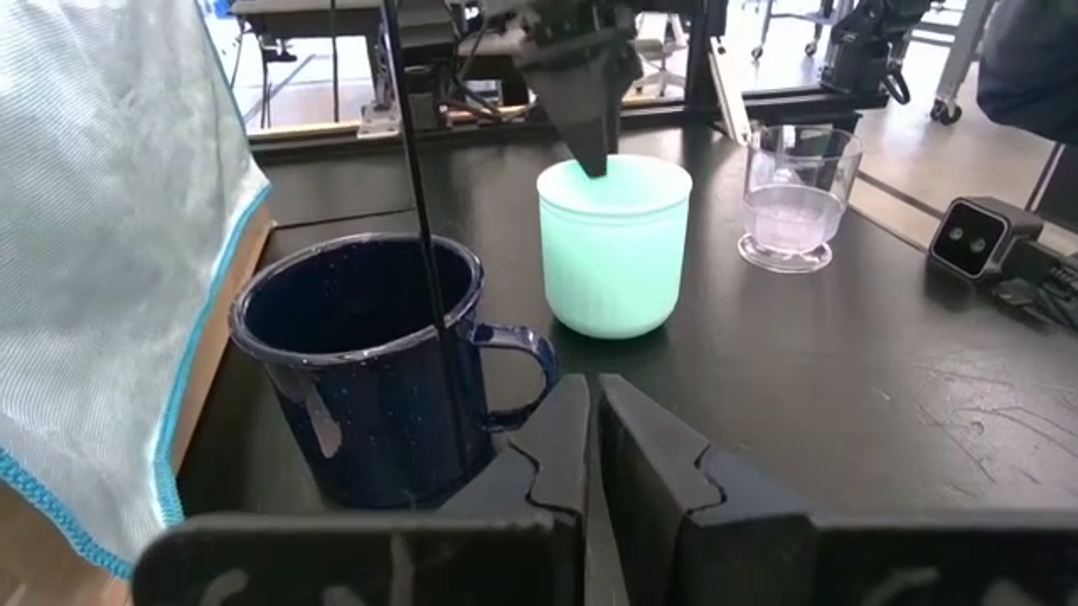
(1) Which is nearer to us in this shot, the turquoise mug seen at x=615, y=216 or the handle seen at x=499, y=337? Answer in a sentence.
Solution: Of the turquoise mug seen at x=615, y=216 and the handle seen at x=499, y=337, the shallower in depth is the handle.
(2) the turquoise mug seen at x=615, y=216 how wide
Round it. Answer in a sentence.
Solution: The physical width of the turquoise mug seen at x=615, y=216 comes out to 8 cm.
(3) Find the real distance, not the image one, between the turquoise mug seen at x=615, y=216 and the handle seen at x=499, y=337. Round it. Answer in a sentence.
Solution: The vector from the turquoise mug seen at x=615, y=216 to the handle seen at x=499, y=337 has a length of 9 cm.
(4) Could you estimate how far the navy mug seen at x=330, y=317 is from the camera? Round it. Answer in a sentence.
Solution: Seen from the camera, the navy mug seen at x=330, y=317 lies at a depth of 27 cm.
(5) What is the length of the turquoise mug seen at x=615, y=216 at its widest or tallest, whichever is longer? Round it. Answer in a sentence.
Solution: A ruler laid along the turquoise mug seen at x=615, y=216 would read about 11 cm.
